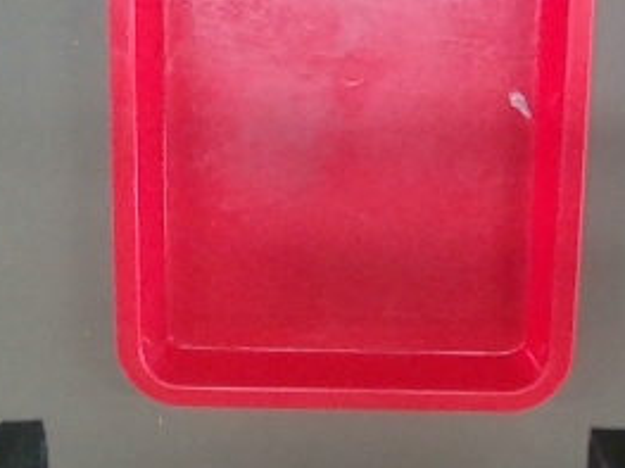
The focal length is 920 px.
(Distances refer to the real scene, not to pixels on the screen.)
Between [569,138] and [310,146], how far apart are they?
0.493 feet

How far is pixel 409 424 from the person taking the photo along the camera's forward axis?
0.590 m

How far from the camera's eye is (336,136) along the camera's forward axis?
21.32 inches

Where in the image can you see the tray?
(348, 112)

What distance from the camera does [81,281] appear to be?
58.0 cm

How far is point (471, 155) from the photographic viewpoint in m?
0.538

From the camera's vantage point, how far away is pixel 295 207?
555mm

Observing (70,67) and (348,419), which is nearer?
(70,67)

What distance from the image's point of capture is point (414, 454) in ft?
1.955

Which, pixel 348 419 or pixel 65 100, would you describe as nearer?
pixel 65 100

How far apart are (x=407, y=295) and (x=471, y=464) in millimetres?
119

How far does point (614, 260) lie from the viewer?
552 millimetres

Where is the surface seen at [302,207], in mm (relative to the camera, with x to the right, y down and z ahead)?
(-5, -16, 555)

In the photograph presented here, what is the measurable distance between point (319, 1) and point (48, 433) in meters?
0.319

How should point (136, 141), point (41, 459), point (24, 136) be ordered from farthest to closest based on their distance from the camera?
point (24, 136), point (136, 141), point (41, 459)

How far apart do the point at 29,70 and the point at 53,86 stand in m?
0.017

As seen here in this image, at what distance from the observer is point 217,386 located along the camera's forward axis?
559mm

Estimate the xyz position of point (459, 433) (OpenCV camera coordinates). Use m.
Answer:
(0.093, 0.124, 0.590)
